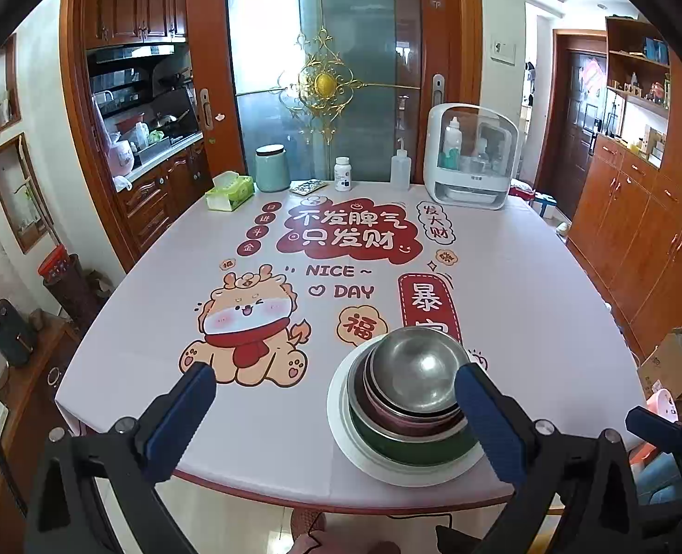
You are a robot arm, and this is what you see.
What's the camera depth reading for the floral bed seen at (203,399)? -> Not in the image.
Is a reddish bowl in the frame? Return a boolean. -> True
Does the point at (113,195) appear closer to the camera than the point at (270,116) in this picture? Return a boolean. -> False
In terms of depth, which comes first from the camera: the point at (172,111) or the point at (489,423)? -> The point at (489,423).
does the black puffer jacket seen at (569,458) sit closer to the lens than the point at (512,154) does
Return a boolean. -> No black puffer jacket in view.
